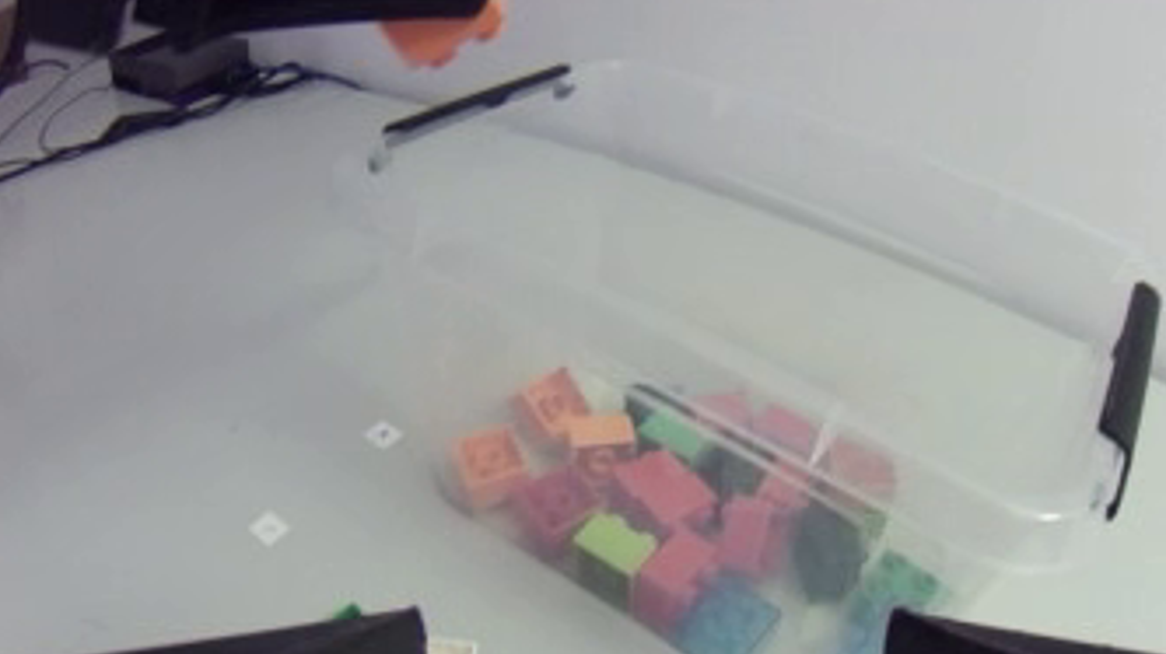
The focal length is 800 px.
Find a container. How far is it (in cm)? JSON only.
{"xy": [779, 382], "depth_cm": 19.3}
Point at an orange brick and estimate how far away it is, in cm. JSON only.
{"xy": [491, 463], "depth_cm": 33.0}
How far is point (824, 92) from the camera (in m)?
0.571
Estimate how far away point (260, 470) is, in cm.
38.9
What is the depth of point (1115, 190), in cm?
48.9
